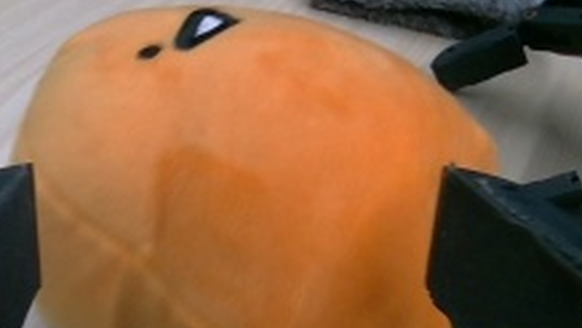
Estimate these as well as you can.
* **lens-to-plush near [257, 241] distance (inches):** 5
* **closer to camera (the spot at pixel [33, 36] vs the spot at pixel [513, 4]):** spot at pixel [33, 36]
* **nearest to cam (the spot at pixel [343, 166]|the spot at pixel [575, 294]):** spot at pixel [575, 294]
* **Distance (the plush near [257, 241], the spot at pixel [324, 14]) (inches):** 9
* **the spot at pixel [324, 14]/the spot at pixel [383, 276] closer to camera:** spot at pixel [383, 276]
